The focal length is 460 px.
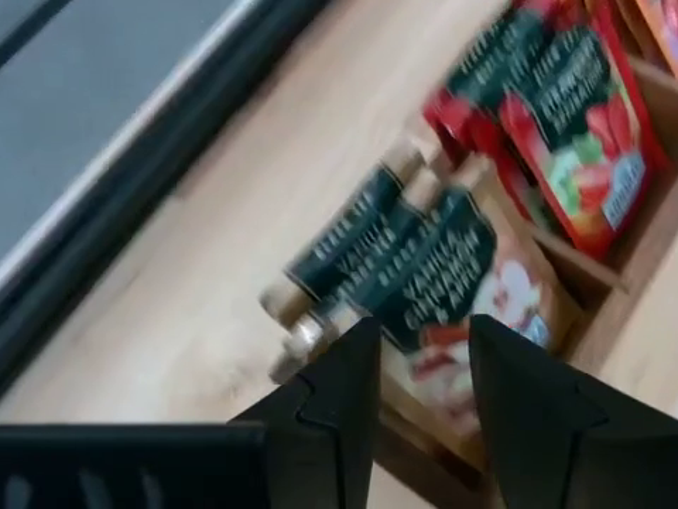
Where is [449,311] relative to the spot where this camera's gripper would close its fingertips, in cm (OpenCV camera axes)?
(0.8, -0.5, 1.2)

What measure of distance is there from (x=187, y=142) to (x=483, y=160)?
144 millimetres

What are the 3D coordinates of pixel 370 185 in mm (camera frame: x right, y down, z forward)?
(10, -20, 135)

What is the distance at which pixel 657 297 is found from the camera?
171mm

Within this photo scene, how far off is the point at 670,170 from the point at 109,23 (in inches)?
67.47

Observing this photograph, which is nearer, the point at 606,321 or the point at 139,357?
the point at 606,321

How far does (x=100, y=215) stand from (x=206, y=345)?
0.07 m

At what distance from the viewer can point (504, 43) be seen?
0.14 metres

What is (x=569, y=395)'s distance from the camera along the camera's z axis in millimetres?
63

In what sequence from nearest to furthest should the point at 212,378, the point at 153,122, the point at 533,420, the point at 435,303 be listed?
the point at 533,420
the point at 435,303
the point at 212,378
the point at 153,122

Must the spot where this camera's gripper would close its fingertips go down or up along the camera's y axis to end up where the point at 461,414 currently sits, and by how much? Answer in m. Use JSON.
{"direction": "down", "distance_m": 0.024}

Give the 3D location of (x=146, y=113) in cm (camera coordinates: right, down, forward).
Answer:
(-8.8, -6.5, 22.2)

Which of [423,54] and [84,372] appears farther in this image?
[423,54]

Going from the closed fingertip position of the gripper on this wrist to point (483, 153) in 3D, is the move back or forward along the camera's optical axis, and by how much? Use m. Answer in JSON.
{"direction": "forward", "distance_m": 0.028}

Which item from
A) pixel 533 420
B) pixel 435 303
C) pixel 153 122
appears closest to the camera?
pixel 533 420

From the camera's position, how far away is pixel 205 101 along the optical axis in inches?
8.58

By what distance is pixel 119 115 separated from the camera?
136.1 cm

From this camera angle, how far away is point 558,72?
0.442 feet

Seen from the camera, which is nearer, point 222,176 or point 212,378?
point 212,378

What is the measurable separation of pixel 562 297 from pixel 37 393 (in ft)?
0.69

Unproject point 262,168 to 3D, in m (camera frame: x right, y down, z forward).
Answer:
(-0.035, -0.040, 0.220)

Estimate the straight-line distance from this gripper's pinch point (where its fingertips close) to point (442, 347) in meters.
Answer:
0.02

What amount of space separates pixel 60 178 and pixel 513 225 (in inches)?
57.11

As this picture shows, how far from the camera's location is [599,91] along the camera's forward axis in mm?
142

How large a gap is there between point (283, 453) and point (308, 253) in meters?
0.09

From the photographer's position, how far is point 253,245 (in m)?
0.21

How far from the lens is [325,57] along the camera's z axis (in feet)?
0.78
